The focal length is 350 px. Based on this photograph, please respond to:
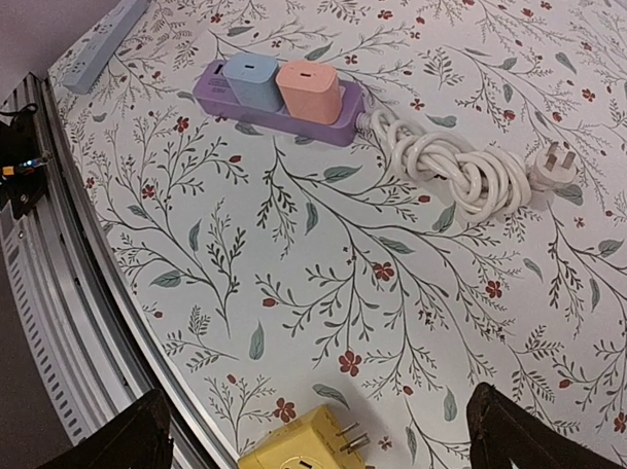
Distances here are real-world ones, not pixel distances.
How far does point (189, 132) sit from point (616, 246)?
41.7 centimetres

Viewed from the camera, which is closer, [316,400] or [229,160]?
[316,400]

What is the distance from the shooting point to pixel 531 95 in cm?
27.6

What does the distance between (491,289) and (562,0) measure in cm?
39.1

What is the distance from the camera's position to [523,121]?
27.1 cm

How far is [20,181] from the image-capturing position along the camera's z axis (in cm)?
34.8

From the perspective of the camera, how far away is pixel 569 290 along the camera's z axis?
0.229 meters

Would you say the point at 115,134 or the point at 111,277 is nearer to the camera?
the point at 111,277

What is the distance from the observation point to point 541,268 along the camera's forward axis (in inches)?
9.39

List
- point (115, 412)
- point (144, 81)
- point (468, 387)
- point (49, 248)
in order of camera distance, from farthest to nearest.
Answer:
point (144, 81), point (49, 248), point (115, 412), point (468, 387)

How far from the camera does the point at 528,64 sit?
284 mm

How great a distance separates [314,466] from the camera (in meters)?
0.180

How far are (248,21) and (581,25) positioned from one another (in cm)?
40.9

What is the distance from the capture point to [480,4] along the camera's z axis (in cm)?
31.3

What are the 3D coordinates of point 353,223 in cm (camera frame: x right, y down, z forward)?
(3.2, -0.8, 27.5)

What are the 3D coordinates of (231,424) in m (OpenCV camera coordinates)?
(-0.066, 0.153, 0.250)

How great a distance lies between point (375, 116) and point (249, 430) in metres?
0.271

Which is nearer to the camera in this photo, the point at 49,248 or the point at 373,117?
the point at 373,117

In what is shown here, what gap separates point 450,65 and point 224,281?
0.291 m

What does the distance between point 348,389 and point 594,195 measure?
0.269 m

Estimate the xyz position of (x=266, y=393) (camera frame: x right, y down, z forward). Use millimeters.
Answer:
(-37, 124, 253)

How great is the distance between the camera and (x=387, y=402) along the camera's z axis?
0.775 feet

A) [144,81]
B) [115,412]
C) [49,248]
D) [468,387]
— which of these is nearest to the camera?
[468,387]
